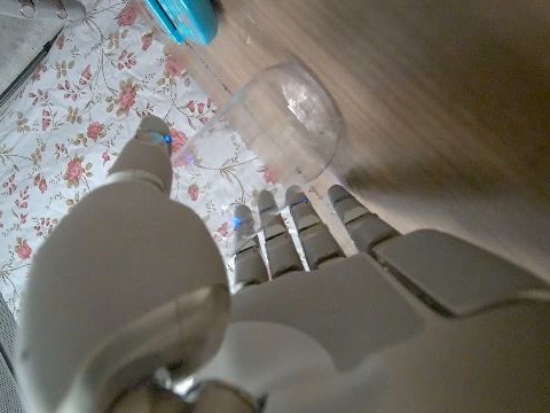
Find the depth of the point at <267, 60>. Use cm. 15.7 cm
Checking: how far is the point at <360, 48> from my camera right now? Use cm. 8.8 cm
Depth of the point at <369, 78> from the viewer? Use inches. 3.8 in
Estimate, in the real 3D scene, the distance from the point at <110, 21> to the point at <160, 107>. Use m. 0.289 m
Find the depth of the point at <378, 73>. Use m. 0.090 m
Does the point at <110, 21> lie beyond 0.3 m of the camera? yes
